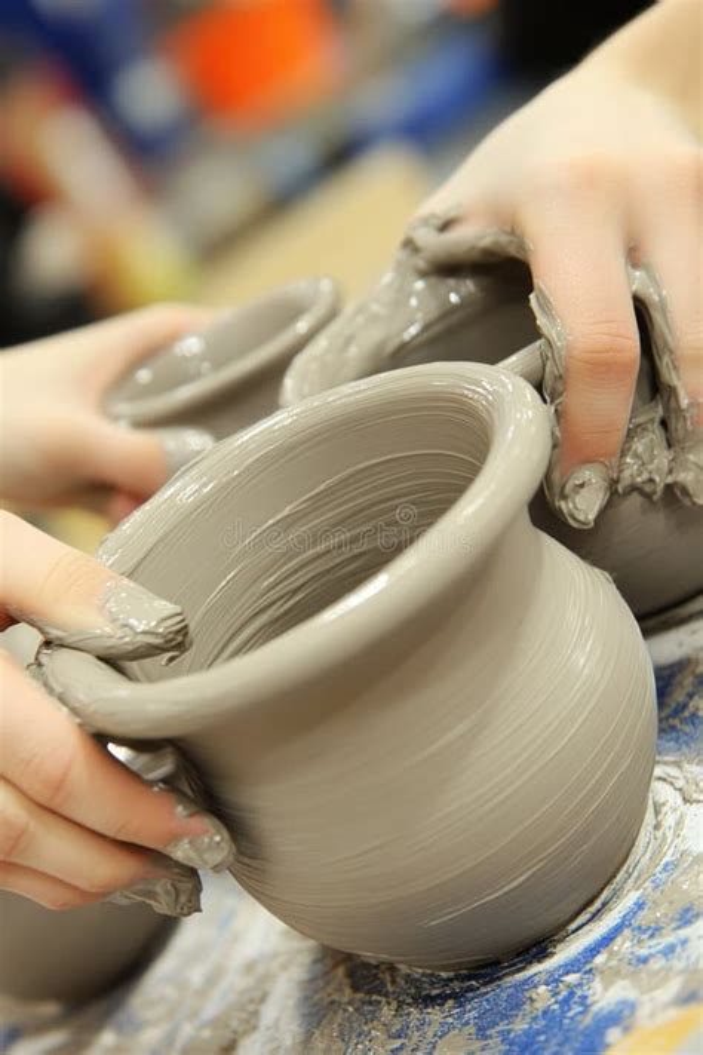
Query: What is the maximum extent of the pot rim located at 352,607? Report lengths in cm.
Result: roughly 11.9 centimetres
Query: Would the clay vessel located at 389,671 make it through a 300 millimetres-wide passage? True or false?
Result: true
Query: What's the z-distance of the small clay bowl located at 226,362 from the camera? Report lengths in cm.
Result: roughly 65.5 centimetres
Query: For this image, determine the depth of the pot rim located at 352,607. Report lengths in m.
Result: roughly 0.356 metres
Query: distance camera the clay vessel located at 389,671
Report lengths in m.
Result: roughly 0.372 metres
